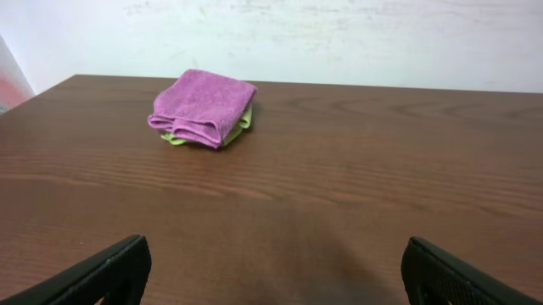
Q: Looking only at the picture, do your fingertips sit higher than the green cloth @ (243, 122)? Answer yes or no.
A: No.
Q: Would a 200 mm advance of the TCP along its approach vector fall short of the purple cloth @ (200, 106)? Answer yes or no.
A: Yes
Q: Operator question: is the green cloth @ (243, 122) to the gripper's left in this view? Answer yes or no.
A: Yes
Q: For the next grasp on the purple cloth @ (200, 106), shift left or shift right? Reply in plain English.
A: The side of the gripper that the purple cloth @ (200, 106) is on is the left.
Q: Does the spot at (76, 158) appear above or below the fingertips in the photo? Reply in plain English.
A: The spot at (76, 158) appears above the fingertips in the photo.
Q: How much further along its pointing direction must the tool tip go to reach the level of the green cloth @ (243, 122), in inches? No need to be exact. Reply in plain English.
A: The remaining forward travel before the fingers are even with the green cloth @ (243, 122) is 13 in.
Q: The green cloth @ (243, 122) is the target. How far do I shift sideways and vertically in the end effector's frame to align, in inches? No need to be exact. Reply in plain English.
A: The alignment correction needed for the green cloth @ (243, 122) in the tool frame is 2 in left and 3 in down.
